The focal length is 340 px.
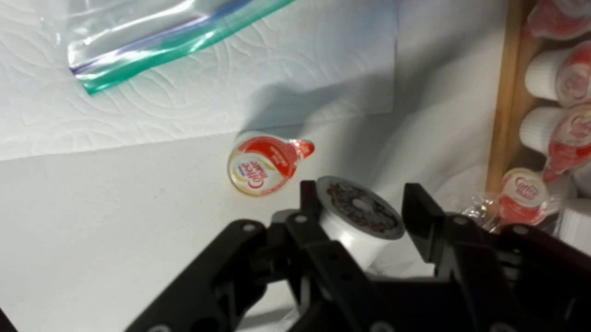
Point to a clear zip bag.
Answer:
(152, 50)

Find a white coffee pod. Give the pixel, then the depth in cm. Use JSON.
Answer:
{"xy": [364, 212], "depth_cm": 16.0}

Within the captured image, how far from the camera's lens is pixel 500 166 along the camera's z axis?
0.220 meters

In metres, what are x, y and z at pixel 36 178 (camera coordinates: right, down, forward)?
(-0.140, 0.006, 0.182)

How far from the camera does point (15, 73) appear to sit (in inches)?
6.47

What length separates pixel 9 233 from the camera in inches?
7.41

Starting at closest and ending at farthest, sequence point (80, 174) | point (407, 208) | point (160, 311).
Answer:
point (160, 311)
point (407, 208)
point (80, 174)

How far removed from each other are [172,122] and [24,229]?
0.103 metres

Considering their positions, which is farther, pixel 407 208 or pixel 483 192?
pixel 483 192

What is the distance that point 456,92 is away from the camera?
0.208m

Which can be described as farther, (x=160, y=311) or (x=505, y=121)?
(x=505, y=121)

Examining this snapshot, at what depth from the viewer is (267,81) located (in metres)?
0.184

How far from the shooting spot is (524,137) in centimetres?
20.8

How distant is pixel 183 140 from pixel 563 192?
0.720ft

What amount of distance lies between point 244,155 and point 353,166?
0.245 ft

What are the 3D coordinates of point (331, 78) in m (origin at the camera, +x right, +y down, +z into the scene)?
(0.019, -0.050, 0.189)

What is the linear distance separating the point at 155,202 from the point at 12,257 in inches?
3.37

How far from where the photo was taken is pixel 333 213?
0.480ft

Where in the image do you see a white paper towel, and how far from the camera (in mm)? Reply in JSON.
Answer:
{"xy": [193, 110], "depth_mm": 183}

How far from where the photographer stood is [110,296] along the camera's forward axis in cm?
20.9
